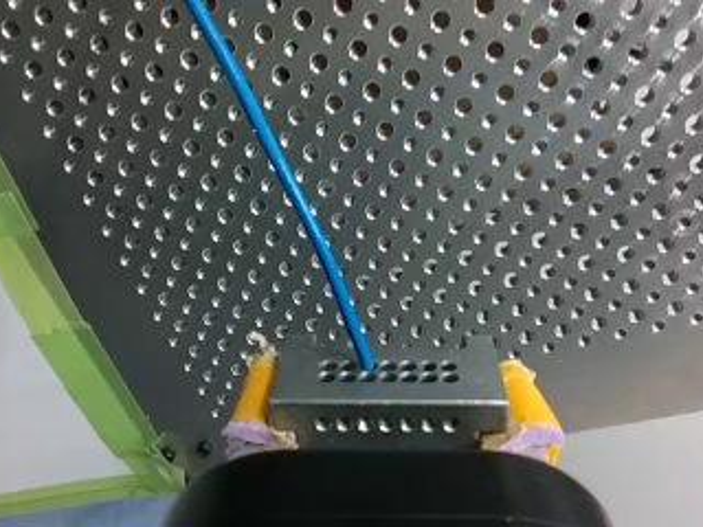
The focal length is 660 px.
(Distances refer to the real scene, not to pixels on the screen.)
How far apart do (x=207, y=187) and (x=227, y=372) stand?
126 mm

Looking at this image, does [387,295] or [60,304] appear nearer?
[387,295]

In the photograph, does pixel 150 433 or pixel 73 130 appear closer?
pixel 73 130

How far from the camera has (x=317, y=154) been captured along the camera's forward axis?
347mm

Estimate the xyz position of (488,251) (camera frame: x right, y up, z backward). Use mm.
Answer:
(74, 7, -355)

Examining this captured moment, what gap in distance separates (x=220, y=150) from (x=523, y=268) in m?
0.173

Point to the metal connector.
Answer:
[385, 402]

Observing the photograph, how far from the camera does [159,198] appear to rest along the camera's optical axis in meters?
0.369

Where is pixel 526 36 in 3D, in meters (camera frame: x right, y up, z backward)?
(0.079, 0.103, -0.299)

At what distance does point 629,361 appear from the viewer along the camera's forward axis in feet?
1.236

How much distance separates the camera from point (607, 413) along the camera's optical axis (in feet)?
1.304

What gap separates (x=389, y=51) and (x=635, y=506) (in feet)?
1.098

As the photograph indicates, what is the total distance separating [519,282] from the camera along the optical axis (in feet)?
1.187

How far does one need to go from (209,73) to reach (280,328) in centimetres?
15.3

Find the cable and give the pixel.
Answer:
[286,174]

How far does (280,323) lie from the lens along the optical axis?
400 millimetres

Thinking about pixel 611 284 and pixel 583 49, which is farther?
pixel 611 284

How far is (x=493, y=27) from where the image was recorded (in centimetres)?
30.0

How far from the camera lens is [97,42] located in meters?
0.333
